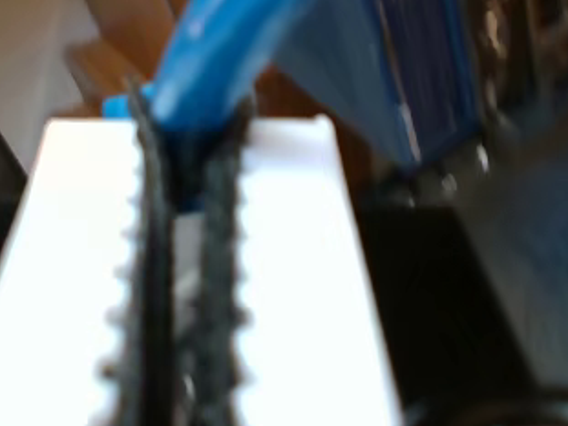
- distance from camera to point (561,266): 1045 millimetres
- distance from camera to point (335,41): 486 millimetres
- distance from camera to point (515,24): 486 millimetres
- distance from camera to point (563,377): 1151 millimetres
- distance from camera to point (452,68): 489 millimetres
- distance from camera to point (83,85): 3914 millimetres
